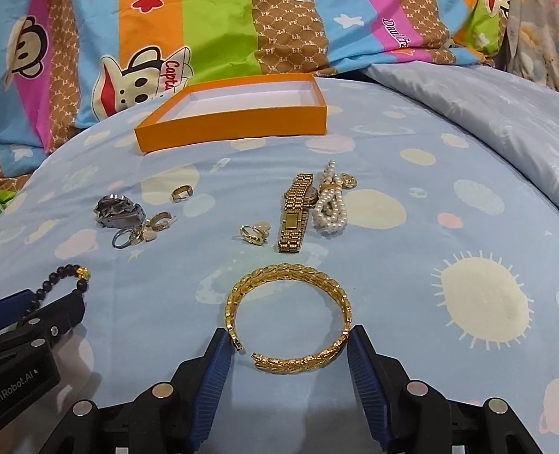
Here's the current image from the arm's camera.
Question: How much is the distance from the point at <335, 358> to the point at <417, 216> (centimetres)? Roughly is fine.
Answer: Estimated: 12cm.

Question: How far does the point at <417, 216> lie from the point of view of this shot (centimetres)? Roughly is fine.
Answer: 18cm.

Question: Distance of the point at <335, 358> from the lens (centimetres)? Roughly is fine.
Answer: 11cm from the camera.

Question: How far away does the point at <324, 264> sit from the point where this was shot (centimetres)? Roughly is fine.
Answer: Its depth is about 15cm.

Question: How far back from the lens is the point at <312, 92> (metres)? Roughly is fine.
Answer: It's 0.39m away.

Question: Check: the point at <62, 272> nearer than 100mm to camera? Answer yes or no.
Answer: No.

